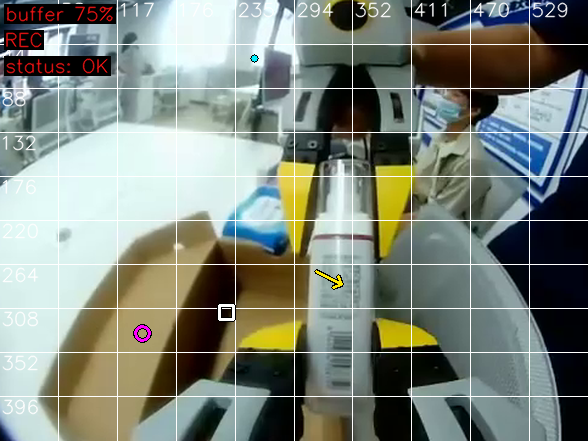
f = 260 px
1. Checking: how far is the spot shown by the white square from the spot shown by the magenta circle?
~134 millimeters.
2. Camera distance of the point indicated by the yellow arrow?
~104 millimeters.
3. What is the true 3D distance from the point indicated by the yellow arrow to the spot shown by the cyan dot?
~5081 millimeters.
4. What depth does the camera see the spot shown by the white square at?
~328 millimeters.
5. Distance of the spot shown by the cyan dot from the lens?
~4109 millimeters.
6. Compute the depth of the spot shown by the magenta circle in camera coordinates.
~213 millimeters.
